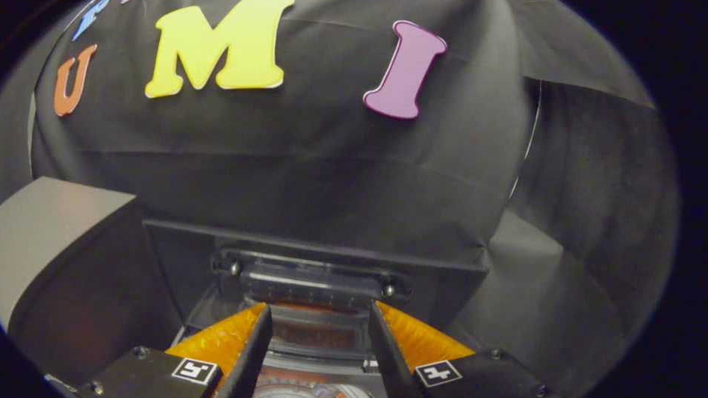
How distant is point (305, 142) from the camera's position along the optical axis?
1.666 feet

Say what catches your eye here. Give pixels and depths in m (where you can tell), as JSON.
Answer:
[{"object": "raised lid", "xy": [311, 287], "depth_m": 0.180}, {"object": "grey box", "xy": [43, 240]}, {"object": "washing machine", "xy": [320, 381]}]

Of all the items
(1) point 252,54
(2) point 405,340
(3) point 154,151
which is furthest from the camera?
(3) point 154,151

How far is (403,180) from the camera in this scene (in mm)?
580

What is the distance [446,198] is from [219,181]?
566 millimetres

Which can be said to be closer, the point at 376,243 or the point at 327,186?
the point at 327,186

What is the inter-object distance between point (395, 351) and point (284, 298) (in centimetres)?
12.6

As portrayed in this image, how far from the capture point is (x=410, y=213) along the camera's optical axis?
0.61 meters

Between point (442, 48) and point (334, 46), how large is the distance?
0.25 metres

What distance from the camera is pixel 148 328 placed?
0.19m

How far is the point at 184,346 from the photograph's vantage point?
65 mm

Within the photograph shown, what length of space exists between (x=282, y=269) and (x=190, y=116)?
484 millimetres

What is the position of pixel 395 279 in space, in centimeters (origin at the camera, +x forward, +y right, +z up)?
(20.3, 3.9, -8.2)

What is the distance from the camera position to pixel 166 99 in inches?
15.07

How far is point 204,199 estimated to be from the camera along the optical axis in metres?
0.54

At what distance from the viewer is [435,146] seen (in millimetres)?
542

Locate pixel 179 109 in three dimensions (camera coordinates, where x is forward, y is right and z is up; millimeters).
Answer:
(406, -389, 249)

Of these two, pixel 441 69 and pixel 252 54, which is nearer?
pixel 252 54
